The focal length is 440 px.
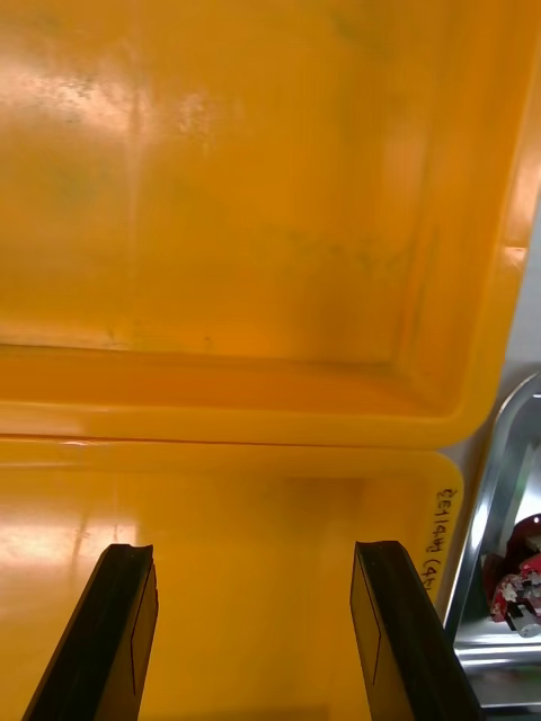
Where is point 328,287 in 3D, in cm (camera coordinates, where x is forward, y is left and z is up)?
(24.4, -3.8, 3.4)

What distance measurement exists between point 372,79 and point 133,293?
16.2 cm

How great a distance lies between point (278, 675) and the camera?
31.5 centimetres

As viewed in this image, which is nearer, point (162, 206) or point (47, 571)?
point (162, 206)

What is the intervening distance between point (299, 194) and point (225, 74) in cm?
6.6

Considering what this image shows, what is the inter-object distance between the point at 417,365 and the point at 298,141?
5.21 inches

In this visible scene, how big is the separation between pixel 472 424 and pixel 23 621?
0.964 feet

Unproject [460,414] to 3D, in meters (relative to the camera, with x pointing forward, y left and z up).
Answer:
(0.199, -0.091, -0.029)

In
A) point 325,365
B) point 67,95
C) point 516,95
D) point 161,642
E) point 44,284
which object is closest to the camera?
point 516,95

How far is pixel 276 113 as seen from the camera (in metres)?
0.22

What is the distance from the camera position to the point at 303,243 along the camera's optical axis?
0.774 feet

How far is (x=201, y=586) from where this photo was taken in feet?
0.94

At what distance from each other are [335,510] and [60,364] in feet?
0.61

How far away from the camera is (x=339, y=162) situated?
22.7cm

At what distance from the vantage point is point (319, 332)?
0.820 ft

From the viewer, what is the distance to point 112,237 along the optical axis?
224mm

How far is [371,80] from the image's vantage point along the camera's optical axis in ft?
0.72

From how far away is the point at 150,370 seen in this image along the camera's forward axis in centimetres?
22.4

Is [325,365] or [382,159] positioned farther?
[325,365]

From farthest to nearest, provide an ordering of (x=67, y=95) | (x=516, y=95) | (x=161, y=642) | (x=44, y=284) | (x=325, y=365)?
(x=161, y=642)
(x=325, y=365)
(x=44, y=284)
(x=67, y=95)
(x=516, y=95)

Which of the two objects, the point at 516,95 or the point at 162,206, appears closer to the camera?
the point at 516,95

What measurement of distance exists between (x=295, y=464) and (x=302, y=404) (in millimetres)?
27

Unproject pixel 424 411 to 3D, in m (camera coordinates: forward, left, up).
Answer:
(0.204, -0.076, -0.029)
